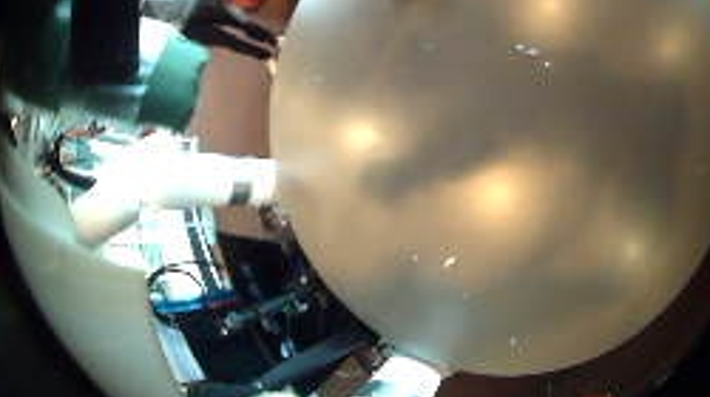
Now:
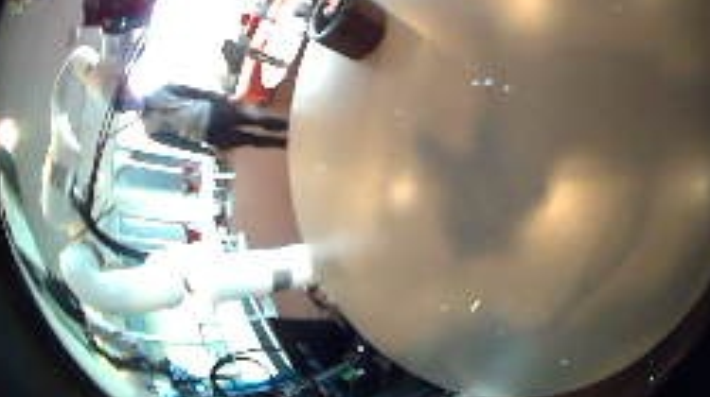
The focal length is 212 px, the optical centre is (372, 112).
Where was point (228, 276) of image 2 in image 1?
[186, 179]
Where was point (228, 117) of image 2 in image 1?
[213, 12]
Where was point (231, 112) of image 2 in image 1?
[217, 7]
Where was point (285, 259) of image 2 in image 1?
[249, 171]
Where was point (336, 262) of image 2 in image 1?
[302, 184]
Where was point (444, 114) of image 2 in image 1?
[472, 64]
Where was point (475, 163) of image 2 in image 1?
[489, 120]
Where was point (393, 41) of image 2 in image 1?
out of view
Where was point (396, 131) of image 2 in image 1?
[414, 65]
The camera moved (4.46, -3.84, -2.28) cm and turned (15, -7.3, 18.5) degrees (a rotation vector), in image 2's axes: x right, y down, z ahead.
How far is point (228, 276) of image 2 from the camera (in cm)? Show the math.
Match in image 1: (186, 179)
Lens distortion: too large to triangulate
Depth by eye: about 27.3 cm
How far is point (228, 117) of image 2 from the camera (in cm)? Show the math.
Match in image 1: (213, 12)
Lens distortion: too large to triangulate
Depth by eye: about 149.5 cm
